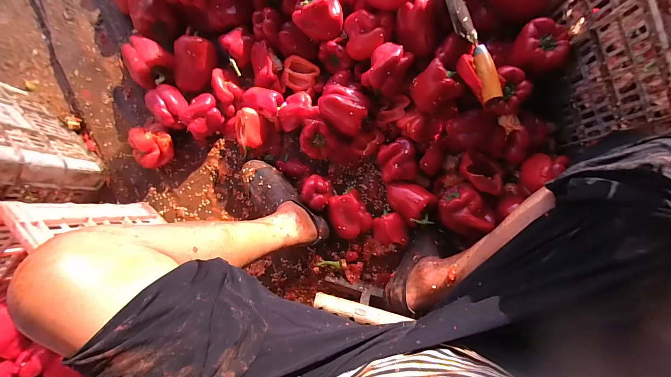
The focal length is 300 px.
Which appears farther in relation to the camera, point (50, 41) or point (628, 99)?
point (50, 41)

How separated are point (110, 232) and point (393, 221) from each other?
452 millimetres

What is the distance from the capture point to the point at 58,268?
10.38 inches

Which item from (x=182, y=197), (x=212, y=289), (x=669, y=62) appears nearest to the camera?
(x=212, y=289)

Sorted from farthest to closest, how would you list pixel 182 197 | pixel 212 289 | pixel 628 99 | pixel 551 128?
pixel 182 197 → pixel 551 128 → pixel 628 99 → pixel 212 289

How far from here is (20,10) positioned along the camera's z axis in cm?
78.1

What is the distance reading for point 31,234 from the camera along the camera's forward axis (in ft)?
1.405

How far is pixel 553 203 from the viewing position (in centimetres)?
40.1

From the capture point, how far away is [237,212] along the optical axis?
2.244 ft

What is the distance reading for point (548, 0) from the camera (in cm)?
50.7

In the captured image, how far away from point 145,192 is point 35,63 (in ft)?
1.534

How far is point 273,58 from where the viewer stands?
0.657 m

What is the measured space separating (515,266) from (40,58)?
1.143 meters

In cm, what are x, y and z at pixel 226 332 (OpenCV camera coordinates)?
(-11.9, 15.7, 32.8)

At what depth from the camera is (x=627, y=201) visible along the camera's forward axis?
329 millimetres

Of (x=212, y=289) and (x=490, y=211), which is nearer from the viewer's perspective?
(x=212, y=289)

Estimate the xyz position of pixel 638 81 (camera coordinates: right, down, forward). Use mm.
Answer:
(423, -150, 420)

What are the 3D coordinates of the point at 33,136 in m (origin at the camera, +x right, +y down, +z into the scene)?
(-0.629, -0.109, 0.626)

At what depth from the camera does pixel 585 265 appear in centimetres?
34.0

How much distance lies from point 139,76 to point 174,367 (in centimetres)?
60.9

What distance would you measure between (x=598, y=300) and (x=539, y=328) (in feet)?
0.238

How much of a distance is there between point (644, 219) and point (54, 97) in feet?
3.789
